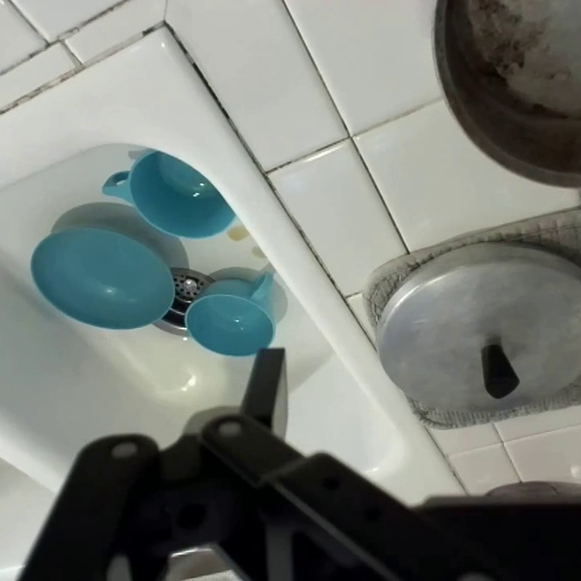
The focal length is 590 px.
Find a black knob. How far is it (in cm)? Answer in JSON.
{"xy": [500, 376], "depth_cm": 37.6}
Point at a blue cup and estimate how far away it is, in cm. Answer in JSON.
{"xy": [174, 196], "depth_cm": 54.8}
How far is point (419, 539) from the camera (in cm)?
7.7
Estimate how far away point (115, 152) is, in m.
0.54
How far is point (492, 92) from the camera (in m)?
0.31
